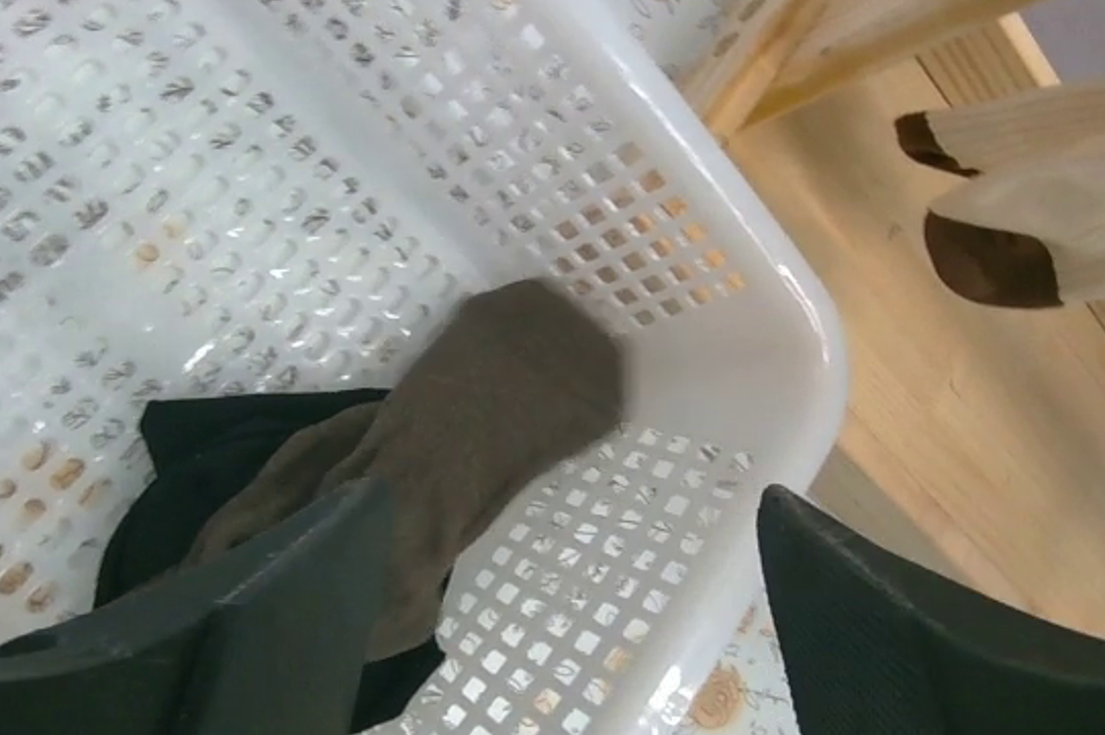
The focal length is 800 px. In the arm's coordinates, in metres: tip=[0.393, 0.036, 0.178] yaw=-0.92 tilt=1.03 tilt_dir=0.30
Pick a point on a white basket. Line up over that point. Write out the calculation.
White basket: pixel (244, 137)
Going straight down, the gripper lands at: (387, 481)
Gap right in the image ≈ -0.040 m
Gap up in the image ≈ 0.113 m
Image right, in the arm's axes = (cos(yaw), sin(yaw)) = (cos(-0.92), sin(-0.92)) = (0.606, -0.796)
Image up, in the arm's axes = (-sin(yaw), cos(yaw)) = (0.796, 0.606)
Move = gap right · image right + gap up · image up = -0.040 · (0.606, -0.796) + 0.113 · (0.796, 0.606) = (0.066, 0.100) m
Goal = tip + move = (0.393, 0.036) + (0.066, 0.100) = (0.459, 0.136) m
Length of the move = √(0.066² + 0.100²) = 0.120 m
Lined up before the move (within 0.02 m)? 0.120 ≥ 0.02, so no
